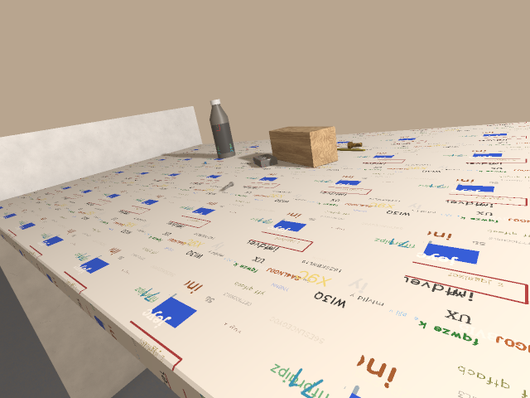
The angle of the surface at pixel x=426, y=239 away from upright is 90 degrees.
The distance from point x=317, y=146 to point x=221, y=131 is 38.5 centimeters.
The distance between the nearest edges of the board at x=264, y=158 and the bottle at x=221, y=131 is 17.9 centimeters.
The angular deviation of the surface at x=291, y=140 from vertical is 0 degrees.
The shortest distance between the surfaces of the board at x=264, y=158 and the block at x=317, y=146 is 1.2 centimeters.
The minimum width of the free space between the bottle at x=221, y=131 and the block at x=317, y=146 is 19.6 centimeters.
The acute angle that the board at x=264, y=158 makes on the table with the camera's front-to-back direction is 14 degrees.
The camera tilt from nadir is 72 degrees.
